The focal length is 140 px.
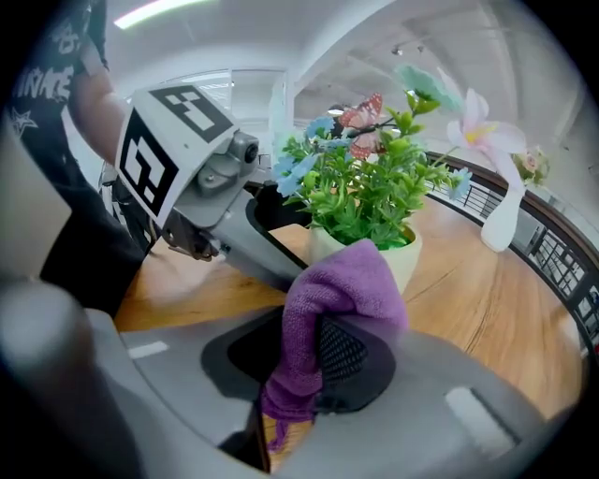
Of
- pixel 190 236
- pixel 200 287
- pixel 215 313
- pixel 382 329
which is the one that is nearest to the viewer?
pixel 382 329

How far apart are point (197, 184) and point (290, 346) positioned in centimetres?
13.0

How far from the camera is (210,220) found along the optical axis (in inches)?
3.05

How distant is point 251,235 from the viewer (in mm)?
92

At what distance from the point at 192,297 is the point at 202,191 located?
13.8 cm

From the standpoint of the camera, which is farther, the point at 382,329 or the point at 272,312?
the point at 272,312

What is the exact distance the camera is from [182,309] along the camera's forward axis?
0.12 m

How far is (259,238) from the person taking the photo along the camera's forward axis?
9.5cm

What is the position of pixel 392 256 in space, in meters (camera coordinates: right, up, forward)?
(0.068, -0.015, 0.095)

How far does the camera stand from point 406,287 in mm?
153

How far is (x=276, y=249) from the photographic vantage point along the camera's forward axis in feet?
0.33

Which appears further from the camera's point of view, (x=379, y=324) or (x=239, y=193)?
(x=239, y=193)

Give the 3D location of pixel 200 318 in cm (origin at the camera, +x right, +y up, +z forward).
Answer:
(-10.8, -8.8, 11.9)

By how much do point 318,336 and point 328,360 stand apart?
1.9 centimetres

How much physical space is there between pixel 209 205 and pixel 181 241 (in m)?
0.04

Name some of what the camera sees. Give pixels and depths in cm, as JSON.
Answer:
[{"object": "pot", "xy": [404, 260], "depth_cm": 9.8}, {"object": "purple cloth", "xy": [330, 290], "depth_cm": 9.1}]

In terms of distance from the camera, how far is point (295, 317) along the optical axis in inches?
3.46

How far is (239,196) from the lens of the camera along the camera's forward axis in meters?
0.10
